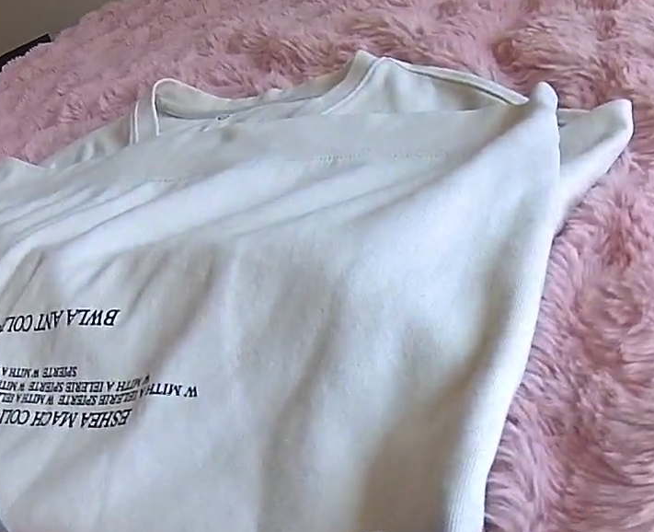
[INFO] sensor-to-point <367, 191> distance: 12.1 in
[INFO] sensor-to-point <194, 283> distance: 10.1 in
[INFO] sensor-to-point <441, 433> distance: 7.2 in
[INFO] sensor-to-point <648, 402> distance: 7.0 in
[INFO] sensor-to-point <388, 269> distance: 8.9 in
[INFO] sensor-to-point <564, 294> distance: 8.8 in
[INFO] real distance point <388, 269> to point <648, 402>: 3.7 in
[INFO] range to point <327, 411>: 8.0 in
